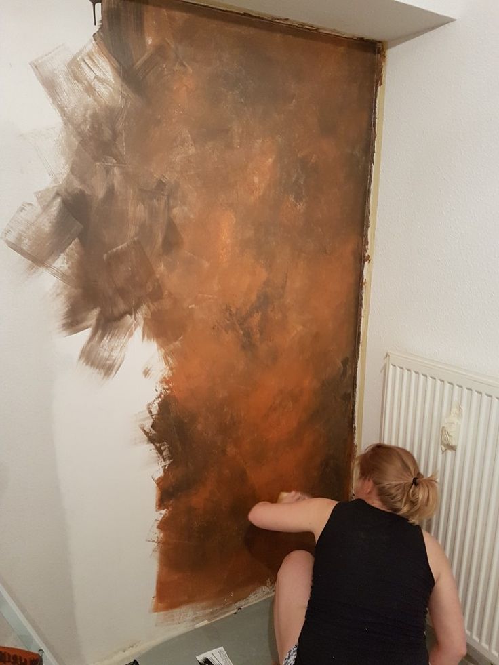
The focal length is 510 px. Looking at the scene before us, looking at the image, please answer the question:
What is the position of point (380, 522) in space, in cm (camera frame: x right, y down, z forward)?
(33, 48, 129)

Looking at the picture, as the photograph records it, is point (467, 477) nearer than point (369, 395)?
Yes

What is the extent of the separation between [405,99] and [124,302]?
110 centimetres

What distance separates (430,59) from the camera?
154cm

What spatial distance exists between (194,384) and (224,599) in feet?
2.67

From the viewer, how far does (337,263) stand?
1767mm

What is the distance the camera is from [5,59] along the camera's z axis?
1161 millimetres

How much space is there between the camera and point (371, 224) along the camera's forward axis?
5.93 ft

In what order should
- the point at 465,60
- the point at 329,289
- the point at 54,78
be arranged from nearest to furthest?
1. the point at 54,78
2. the point at 465,60
3. the point at 329,289

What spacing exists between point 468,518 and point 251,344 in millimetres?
815

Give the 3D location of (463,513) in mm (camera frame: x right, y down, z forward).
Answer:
(618, 523, 1478)

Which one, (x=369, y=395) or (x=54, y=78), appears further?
(x=369, y=395)

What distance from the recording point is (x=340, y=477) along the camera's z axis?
197 cm

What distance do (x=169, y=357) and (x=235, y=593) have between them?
0.92m

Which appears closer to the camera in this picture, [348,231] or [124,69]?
[124,69]

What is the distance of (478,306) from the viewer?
1.46 meters

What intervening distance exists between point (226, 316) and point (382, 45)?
104cm

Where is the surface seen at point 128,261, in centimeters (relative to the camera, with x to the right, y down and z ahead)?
(-33, -19, 139)

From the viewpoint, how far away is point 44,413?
1.36 metres

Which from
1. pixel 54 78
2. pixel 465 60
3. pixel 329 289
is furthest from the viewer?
pixel 329 289

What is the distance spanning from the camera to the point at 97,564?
1.51m

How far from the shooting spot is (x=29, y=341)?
130cm

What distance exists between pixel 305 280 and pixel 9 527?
1130 millimetres
